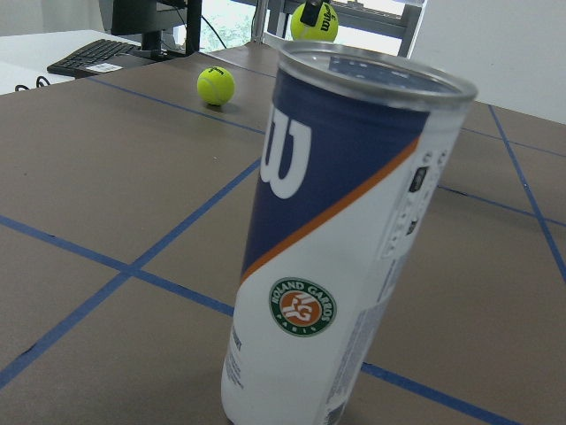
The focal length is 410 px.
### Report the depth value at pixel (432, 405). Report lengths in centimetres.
28.1

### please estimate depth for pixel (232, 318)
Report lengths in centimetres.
31.6

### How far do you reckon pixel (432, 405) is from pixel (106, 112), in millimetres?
581

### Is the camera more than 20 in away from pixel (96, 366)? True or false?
false

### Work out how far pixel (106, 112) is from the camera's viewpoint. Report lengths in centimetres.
62.5

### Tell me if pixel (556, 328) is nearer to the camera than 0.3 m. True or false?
false

